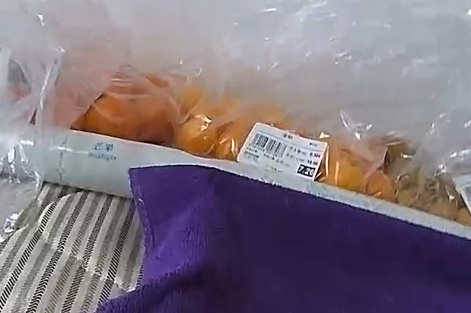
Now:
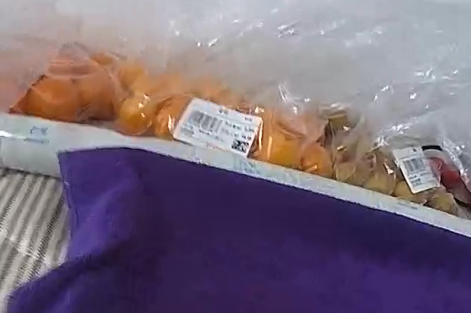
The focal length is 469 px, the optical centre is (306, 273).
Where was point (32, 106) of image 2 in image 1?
[91, 124]
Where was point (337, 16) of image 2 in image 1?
[394, 43]
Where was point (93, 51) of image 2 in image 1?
[148, 73]
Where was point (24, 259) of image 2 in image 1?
[93, 278]
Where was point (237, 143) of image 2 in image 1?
[302, 168]
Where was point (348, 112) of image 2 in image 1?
[406, 140]
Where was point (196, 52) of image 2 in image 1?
[257, 76]
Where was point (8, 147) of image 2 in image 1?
[70, 162]
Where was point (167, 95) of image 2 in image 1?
[227, 119]
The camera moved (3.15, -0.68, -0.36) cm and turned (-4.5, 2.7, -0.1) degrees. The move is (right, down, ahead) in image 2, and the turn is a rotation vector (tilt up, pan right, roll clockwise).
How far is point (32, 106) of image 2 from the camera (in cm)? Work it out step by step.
Same point in image 1: (91, 124)
Lens distortion: too large to triangulate
Depth by eye ≈ 26.4 cm
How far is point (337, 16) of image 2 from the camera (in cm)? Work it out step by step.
Same point in image 1: (394, 43)
Lens distortion: too large to triangulate
Depth by eye ≈ 34.1 cm
